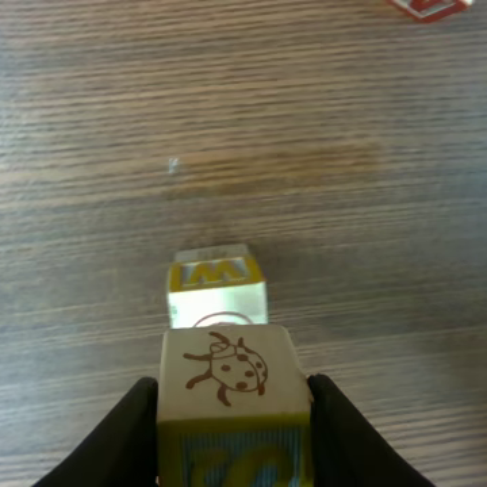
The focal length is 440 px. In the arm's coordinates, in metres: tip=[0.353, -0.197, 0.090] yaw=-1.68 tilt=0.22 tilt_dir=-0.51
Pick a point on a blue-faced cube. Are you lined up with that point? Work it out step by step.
Blue-faced cube: pixel (236, 398)
Spot straight below the gripper: (231, 400)
Gap right in the picture: about 0.000 m
Gap up in the picture: about 0.008 m
Picture right, in the arm's axes = (cos(yaw), sin(yaw)) = (cos(-1.68), sin(-1.68)) = (-0.109, -0.994)
Picture up, in the arm's axes = (-sin(yaw), cos(yaw)) = (0.994, -0.109)
Move = gap right * picture right + gap up * picture up = 0.000 * (-0.109, -0.994) + 0.008 * (0.994, -0.109) = (0.008, -0.001) m
Target = tip + move = (0.353, -0.197) + (0.008, -0.001) = (0.361, -0.198) m
Length of the move = sqrt(0.008^2 + (-0.001)^2) = 0.008 m
Lined up (within 0.02 m)? 0.008 < 0.02, so yes
